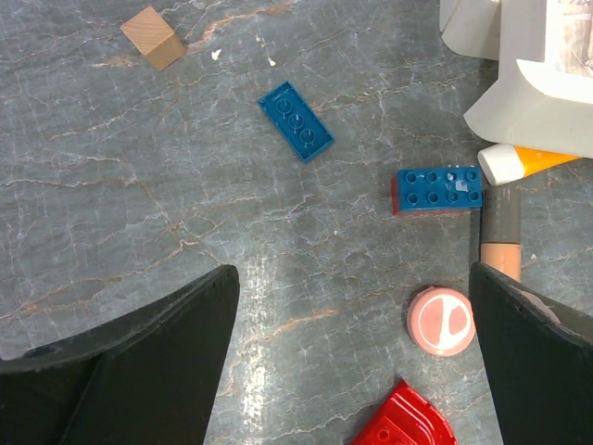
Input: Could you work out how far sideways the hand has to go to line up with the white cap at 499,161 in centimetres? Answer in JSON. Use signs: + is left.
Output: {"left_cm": -12.3}
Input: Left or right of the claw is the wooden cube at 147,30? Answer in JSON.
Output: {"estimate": "left"}
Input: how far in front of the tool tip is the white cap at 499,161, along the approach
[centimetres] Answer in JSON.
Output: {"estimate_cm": 17.2}
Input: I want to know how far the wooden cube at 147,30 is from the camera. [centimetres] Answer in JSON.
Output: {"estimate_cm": 30.8}
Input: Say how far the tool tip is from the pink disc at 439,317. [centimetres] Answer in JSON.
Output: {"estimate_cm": 19.2}
